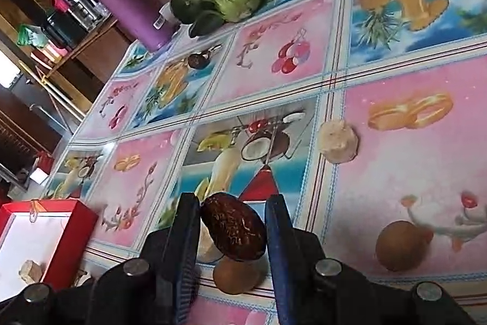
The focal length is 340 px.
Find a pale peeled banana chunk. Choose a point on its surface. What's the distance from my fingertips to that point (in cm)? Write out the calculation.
Where the fingertips would meet: at (234, 208), depth ≈ 12.9 cm
Pale peeled banana chunk: at (338, 141), depth ≈ 18.3 cm
Forward = object depth − fingertip depth = 18.3 − 12.9 = 5.4 cm
Right of the fingertips ≈ 5.9 cm
Down from the fingertips ≈ -2.2 cm
Straight-line distance = √(forward² + right² + down²) = √(5.4² + 5.9² + (-2.2)²) = 8.3 cm
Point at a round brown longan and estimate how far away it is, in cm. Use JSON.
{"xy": [236, 275], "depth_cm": 15.9}
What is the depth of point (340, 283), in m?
0.068
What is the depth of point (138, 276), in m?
0.069
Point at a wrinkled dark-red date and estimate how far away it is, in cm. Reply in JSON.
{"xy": [233, 226], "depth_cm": 11.0}
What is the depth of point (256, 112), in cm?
27.1
